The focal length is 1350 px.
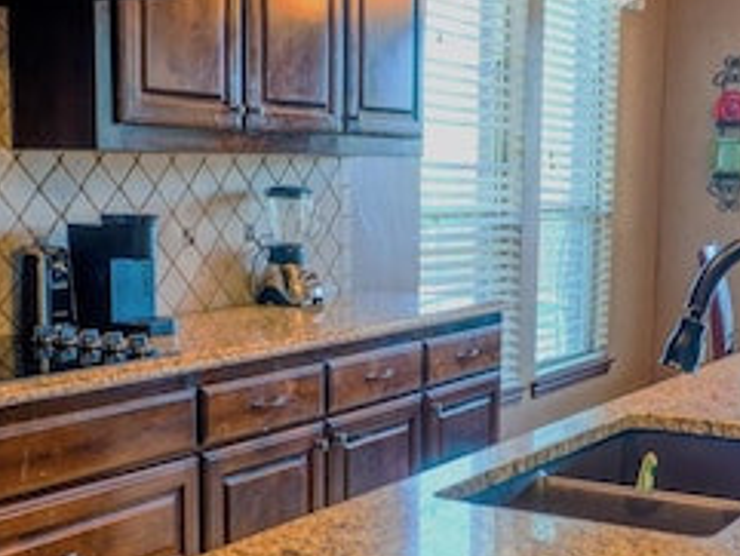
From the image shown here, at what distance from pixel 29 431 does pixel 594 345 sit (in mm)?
4077

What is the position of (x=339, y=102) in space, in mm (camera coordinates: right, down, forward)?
(-83, -484, 3836)

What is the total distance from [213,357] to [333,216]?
1.45 m

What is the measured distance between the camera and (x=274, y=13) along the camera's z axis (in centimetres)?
360

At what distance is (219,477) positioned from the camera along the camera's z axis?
3.12 meters

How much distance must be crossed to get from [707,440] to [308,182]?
7.68 feet

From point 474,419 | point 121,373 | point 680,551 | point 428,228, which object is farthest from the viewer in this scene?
point 428,228

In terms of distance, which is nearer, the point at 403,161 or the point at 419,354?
the point at 419,354

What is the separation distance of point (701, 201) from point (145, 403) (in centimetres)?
444

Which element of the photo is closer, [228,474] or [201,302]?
[228,474]

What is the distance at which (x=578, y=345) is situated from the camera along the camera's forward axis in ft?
20.4

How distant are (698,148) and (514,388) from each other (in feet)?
6.30

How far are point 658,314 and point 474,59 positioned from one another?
7.41 ft

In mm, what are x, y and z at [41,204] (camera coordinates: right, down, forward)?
(-825, -181, 3458)

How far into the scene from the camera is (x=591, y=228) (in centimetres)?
627

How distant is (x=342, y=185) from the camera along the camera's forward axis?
448 cm

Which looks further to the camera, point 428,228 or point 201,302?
point 428,228

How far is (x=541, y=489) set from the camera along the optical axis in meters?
2.04

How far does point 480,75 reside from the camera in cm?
525

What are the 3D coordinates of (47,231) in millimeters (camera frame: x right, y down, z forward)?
(-816, -113, 3478)

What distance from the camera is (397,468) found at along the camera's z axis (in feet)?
12.5

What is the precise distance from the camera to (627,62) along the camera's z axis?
638cm

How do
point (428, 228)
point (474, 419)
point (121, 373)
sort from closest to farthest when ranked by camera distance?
point (121, 373) → point (474, 419) → point (428, 228)
